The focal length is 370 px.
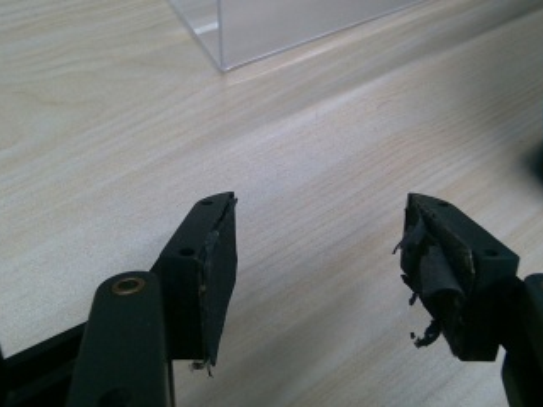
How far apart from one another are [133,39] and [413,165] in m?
0.136

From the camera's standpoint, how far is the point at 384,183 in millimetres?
145

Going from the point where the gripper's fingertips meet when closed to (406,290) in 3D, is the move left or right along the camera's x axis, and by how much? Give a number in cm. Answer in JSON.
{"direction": "right", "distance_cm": 3.2}

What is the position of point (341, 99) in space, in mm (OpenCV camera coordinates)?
(32, -47, 164)

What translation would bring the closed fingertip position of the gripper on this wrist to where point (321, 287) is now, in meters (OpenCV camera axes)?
(0.002, 0.021, 0.012)

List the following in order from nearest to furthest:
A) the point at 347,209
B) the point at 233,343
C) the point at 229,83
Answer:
the point at 233,343
the point at 347,209
the point at 229,83

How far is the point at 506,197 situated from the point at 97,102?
172mm

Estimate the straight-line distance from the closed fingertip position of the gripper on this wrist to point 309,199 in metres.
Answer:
0.029

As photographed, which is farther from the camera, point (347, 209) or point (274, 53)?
point (274, 53)

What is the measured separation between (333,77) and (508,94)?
0.286 ft

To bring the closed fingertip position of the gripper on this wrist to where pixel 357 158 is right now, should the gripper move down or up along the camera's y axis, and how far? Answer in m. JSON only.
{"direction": "up", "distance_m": 0.026}

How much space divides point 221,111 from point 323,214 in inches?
2.42

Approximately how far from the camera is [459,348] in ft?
0.235

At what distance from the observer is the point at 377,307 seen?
12.3 cm

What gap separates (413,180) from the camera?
14.7 cm

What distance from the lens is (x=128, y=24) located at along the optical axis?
17.4 cm

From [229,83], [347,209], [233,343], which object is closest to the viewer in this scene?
[233,343]

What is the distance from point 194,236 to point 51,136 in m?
0.102

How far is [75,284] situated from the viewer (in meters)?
0.120

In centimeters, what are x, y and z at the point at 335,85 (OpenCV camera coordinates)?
(2.9, -5.4, 16.7)

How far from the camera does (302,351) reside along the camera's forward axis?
11.5 cm

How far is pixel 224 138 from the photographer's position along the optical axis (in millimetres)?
150

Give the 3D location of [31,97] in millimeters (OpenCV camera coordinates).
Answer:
(-96, -43, 152)

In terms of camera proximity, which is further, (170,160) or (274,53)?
(274,53)

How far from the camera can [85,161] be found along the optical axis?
0.140m
